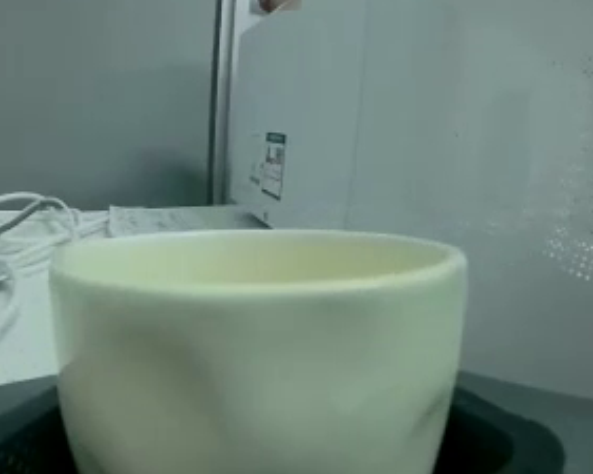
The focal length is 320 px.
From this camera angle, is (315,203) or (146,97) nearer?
(315,203)

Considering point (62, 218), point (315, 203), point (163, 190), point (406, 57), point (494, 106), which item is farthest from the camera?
point (163, 190)

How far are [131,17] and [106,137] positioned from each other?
19.4 centimetres

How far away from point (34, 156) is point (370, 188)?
0.46 metres

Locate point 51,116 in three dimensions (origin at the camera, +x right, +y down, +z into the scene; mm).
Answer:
(-351, -171, 362)

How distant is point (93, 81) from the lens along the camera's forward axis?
15.11 inches

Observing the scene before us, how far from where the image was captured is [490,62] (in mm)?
129

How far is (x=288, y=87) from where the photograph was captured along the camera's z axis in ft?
1.03

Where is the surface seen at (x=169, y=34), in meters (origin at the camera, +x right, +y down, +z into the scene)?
(-0.199, -0.327, 0.429)

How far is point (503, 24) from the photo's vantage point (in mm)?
119

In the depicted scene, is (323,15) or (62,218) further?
(62,218)

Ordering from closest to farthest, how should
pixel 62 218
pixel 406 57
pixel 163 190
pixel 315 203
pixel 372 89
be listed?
1. pixel 406 57
2. pixel 372 89
3. pixel 315 203
4. pixel 62 218
5. pixel 163 190

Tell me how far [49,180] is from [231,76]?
34.7 cm

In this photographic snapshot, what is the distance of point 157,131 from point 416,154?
1.426 feet

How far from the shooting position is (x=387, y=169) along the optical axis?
0.667 feet

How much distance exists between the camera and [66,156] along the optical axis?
0.39 meters

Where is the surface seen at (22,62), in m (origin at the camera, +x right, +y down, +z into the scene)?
(-0.377, -0.240, 0.309)

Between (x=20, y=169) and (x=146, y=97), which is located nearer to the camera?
(x=20, y=169)

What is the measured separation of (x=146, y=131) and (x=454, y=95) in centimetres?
45.8

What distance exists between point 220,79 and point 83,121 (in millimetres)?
242

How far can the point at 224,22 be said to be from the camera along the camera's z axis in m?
0.48

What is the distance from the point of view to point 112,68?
394 millimetres

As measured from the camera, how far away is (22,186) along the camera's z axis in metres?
0.36
